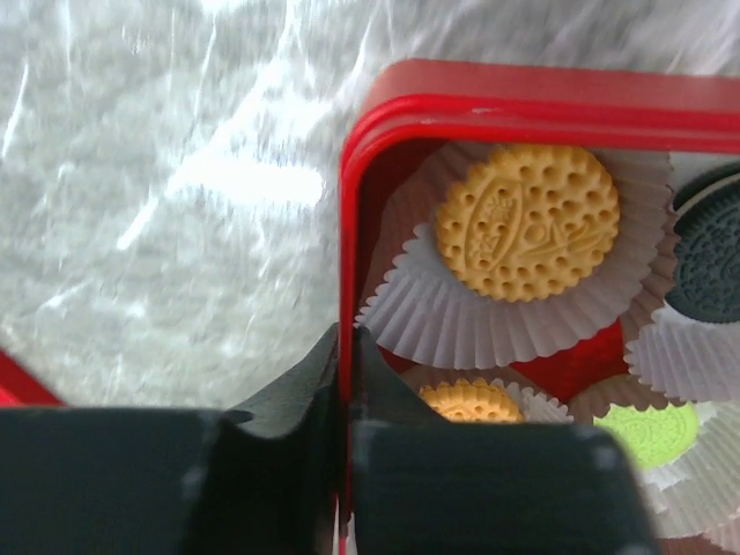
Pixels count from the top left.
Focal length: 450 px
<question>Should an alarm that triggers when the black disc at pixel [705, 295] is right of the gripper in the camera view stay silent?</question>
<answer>No.</answer>
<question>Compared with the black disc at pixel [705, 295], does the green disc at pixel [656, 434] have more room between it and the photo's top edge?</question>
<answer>Yes.</answer>
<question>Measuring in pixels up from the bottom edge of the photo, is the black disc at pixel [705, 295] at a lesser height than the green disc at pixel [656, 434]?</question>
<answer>No.</answer>
